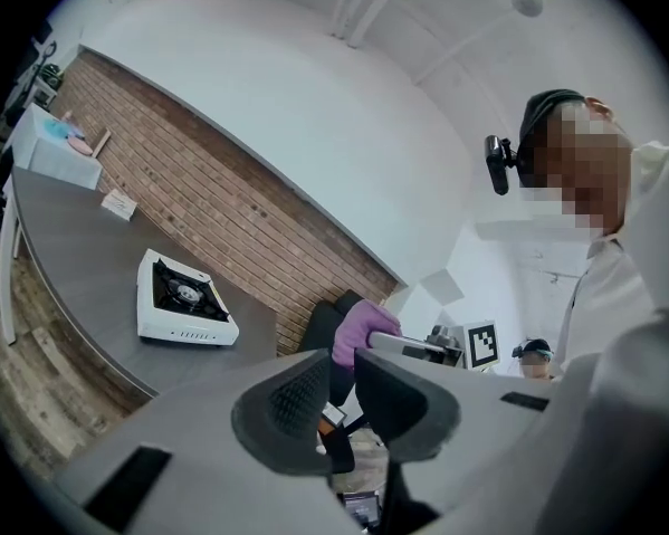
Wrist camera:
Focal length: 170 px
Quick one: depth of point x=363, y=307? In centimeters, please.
Somewhere near 24.5 centimeters.
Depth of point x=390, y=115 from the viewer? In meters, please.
Close to 0.986 meters.
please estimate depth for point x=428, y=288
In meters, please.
Estimated at 1.179 meters.
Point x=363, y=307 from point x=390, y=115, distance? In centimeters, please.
Looks like 147.1 centimeters.
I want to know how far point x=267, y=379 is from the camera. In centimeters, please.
It's roughly 6.6 centimeters from the lens.
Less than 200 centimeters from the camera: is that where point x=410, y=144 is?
yes
